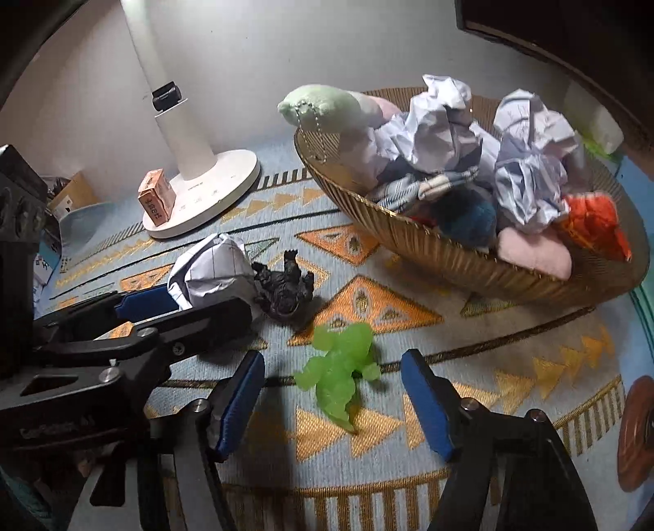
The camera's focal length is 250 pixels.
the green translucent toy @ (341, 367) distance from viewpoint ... 0.111 m
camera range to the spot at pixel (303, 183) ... 0.229 m
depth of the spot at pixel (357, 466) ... 0.095 m
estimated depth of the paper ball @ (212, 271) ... 0.115 m
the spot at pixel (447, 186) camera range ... 0.101 m
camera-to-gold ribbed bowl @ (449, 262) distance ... 0.081 m
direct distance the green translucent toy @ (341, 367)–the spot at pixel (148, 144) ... 0.415 m
